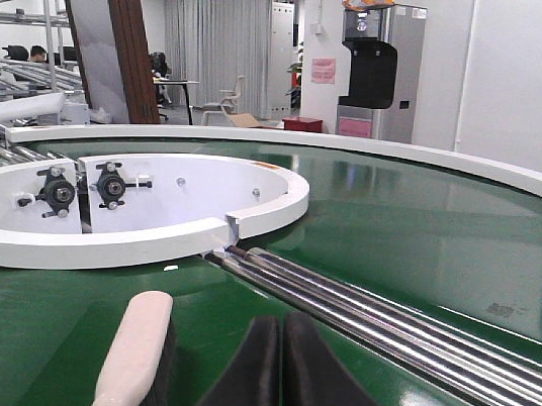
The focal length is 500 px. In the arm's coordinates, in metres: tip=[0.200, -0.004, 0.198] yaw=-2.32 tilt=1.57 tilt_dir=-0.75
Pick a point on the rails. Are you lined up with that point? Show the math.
Rails: at (409, 339)
Where the gripper would land if lowered straight down: below the image
Gap right in the image ≈ 0.141 m
Gap up in the image ≈ 0.310 m
Image right, in the arm's axes = (cos(yaw), sin(yaw)) = (cos(-2.32), sin(-2.32)) = (-0.681, -0.732)
Image up, in the arm's axes = (-sin(yaw), cos(yaw)) = (0.732, -0.681)
Move = gap right × image right + gap up × image up = 0.141 × (-0.681, -0.732) + 0.310 × (0.732, -0.681) = (0.131, -0.314) m
Target = tip + move = (0.200, -0.004) + (0.131, -0.314) = (0.331, -0.318) m
Distance to move = √(0.131² + (-0.314)²) = 0.340 m
Lined up (within 0.02 m)? 0.340 ≥ 0.02, so no
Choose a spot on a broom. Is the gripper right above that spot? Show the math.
Broom: at (119, 389)
Where the gripper would land if lowered straight down: below the image
Gap right in the image ≈ -0.088 m
Gap up in the image ≈ 0.150 m
Image right, in the arm's axes = (cos(yaw), sin(yaw)) = (cos(-2.32), sin(-2.32)) = (-0.681, -0.732)
Image up, in the arm's axes = (-sin(yaw), cos(yaw)) = (0.732, -0.681)
Move = gap right × image right + gap up × image up = -0.088 × (-0.681, -0.732) + 0.150 × (0.732, -0.681) = (0.170, -0.038) m
Target = tip + move = (0.200, -0.004) + (0.170, -0.038) = (0.370, -0.042) m
Distance to move = √(0.170² + (-0.038)²) = 0.174 m
Lined up (within 0.02 m)? 0.174 ≥ 0.02, so no
